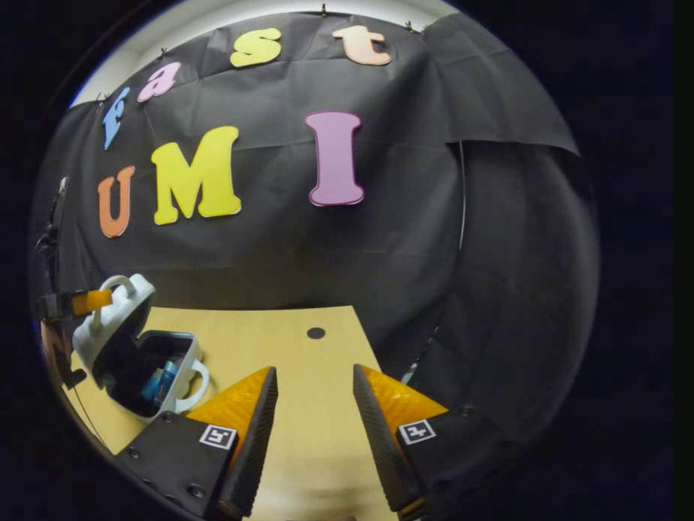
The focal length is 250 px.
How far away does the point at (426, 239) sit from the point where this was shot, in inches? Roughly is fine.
34

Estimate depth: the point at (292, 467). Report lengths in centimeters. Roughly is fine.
27

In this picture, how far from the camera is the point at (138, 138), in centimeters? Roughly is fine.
54

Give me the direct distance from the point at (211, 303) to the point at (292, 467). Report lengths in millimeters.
685

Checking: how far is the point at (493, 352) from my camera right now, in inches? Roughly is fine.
29

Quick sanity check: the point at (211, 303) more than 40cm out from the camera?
Yes

